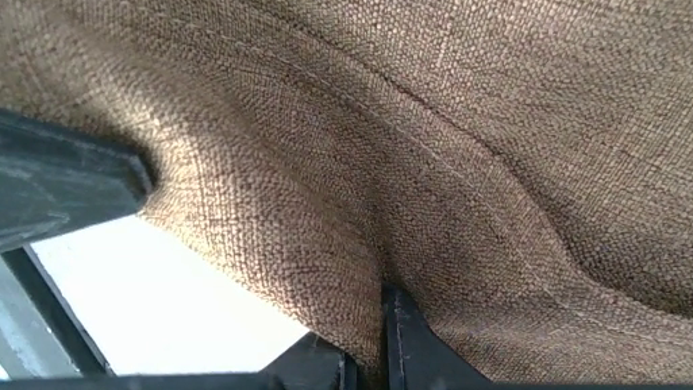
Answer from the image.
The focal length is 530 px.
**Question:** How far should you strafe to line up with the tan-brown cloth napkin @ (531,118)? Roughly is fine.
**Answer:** Right by 32 mm

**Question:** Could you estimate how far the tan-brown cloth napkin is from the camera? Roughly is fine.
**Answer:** Roughly 107 mm

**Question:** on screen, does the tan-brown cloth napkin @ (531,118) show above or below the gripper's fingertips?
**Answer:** Above

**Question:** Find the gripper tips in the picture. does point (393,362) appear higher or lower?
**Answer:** Lower

